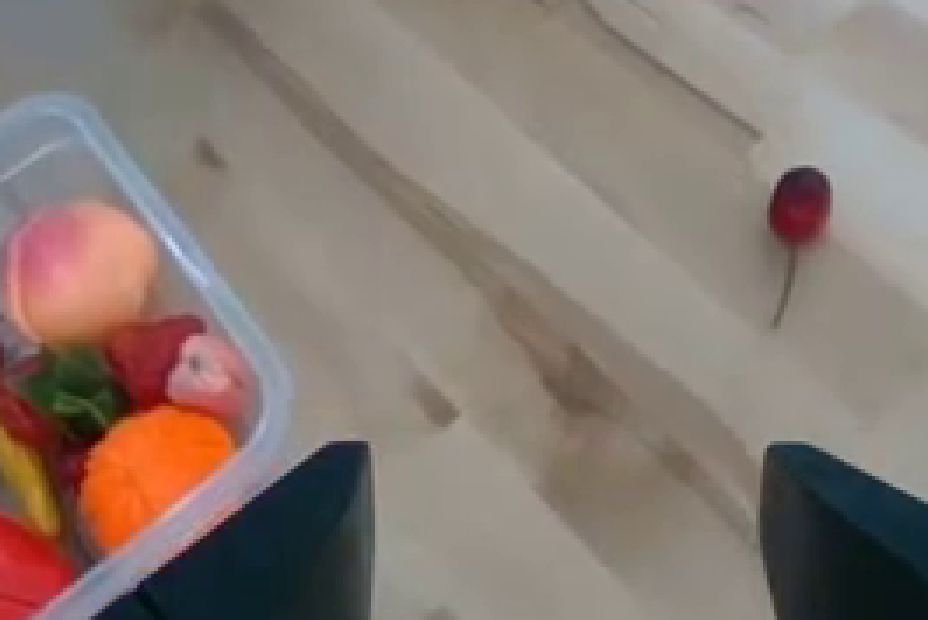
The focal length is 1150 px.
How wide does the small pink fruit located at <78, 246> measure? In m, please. 0.050 metres.
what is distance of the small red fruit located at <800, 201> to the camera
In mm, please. 373 millimetres.
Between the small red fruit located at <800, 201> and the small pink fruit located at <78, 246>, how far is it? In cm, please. 24.1 centimetres.
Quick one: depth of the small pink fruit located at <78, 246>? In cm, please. 38.5 centimetres.
